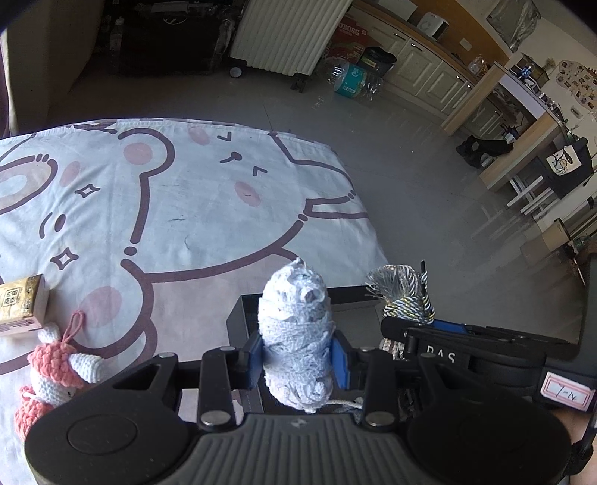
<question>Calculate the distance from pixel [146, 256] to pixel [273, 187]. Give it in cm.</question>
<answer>20.5 centimeters</answer>
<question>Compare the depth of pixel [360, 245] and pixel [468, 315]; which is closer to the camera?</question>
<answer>Pixel [360, 245]</answer>
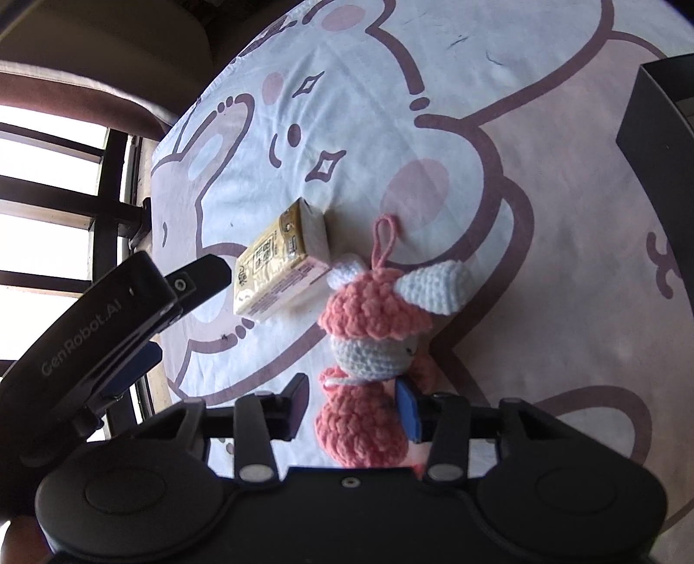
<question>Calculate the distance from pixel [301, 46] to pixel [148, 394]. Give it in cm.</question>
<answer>55.5 centimeters</answer>
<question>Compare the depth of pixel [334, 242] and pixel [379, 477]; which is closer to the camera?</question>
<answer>Pixel [379, 477]</answer>
